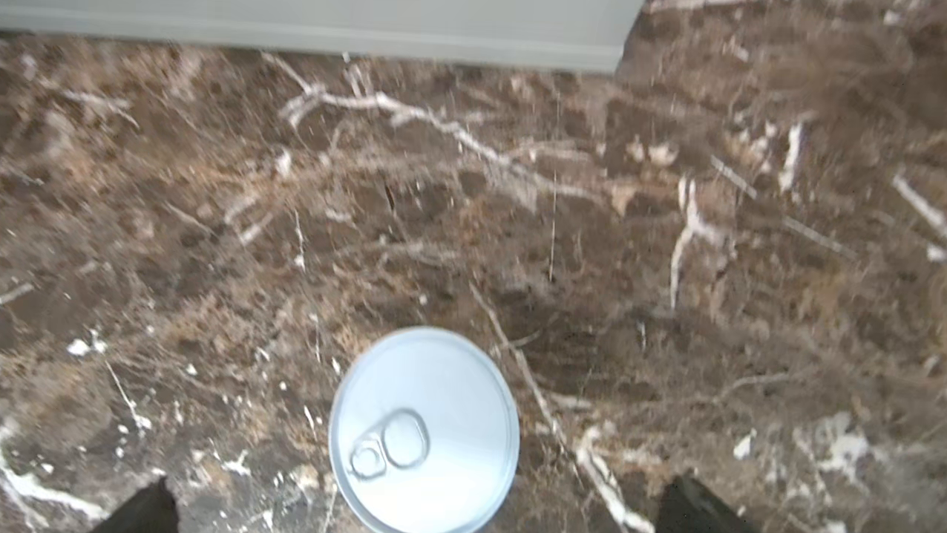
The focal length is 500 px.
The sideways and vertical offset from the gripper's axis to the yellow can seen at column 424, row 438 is 3 mm to the right and 72 mm down.
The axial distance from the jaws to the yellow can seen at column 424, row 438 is 78 mm.
